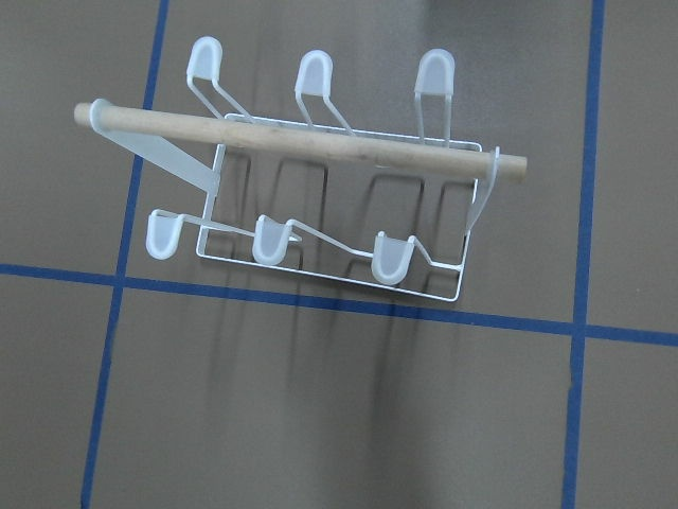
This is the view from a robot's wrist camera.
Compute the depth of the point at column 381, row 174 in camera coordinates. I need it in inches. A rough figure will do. That's 17 inches.
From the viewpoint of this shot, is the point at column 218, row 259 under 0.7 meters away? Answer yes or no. yes
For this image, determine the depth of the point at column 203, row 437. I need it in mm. That's 421 millimeters.
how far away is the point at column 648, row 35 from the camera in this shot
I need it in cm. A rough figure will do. Roughly 40 centimeters.
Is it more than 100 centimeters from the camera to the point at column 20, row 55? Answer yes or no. no
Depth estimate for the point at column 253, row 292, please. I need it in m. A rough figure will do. Its depth is about 0.43 meters.
